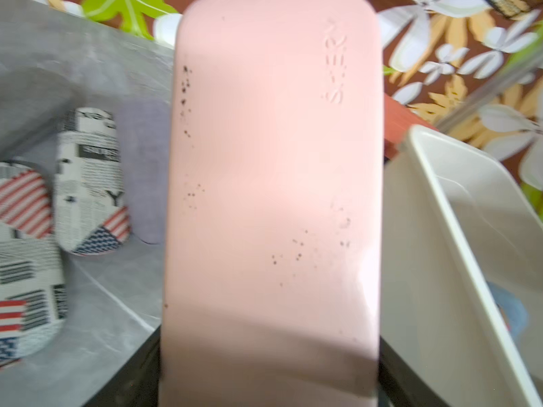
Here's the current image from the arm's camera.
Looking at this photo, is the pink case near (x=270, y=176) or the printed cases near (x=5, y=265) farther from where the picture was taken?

The printed cases is the farther one.

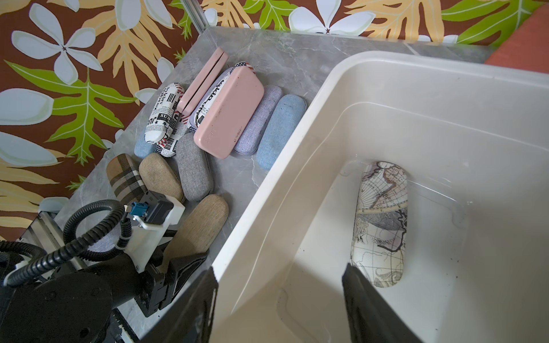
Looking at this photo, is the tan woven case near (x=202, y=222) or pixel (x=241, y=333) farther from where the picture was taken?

The tan woven case near (x=202, y=222) is the farther one.

